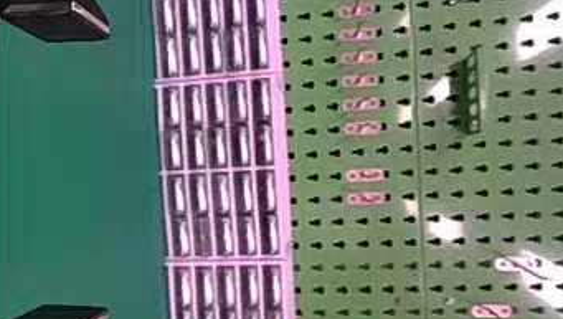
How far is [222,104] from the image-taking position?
0.641m

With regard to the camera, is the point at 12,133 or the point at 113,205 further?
the point at 113,205

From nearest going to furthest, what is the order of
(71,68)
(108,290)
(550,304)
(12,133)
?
1. (12,133)
2. (71,68)
3. (108,290)
4. (550,304)

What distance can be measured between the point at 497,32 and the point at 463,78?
0.121m

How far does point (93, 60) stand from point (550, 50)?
834 mm

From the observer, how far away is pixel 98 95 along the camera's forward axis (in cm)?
51.0

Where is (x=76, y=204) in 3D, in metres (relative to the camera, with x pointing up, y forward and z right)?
(-0.059, 0.464, -0.269)

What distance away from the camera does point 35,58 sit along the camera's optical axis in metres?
0.413

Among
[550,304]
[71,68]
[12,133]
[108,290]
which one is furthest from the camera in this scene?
[550,304]

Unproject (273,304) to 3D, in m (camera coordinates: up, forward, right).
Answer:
(-0.261, 0.630, -0.015)

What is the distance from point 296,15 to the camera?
78.4 centimetres

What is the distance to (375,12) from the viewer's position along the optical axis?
2.500 feet

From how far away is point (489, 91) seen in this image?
72.7cm

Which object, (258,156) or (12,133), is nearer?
(12,133)

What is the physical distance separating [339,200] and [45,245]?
54.7 centimetres

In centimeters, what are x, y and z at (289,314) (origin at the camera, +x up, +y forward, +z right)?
(-29.7, 66.8, 1.6)

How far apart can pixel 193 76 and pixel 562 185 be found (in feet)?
2.470

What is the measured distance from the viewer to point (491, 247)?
0.723 metres

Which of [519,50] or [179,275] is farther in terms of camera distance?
[519,50]

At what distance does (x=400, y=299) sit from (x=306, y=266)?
0.211 m

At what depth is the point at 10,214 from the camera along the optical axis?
1.224 ft

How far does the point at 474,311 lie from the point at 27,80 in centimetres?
86.2

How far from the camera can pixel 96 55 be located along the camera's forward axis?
51.2 centimetres
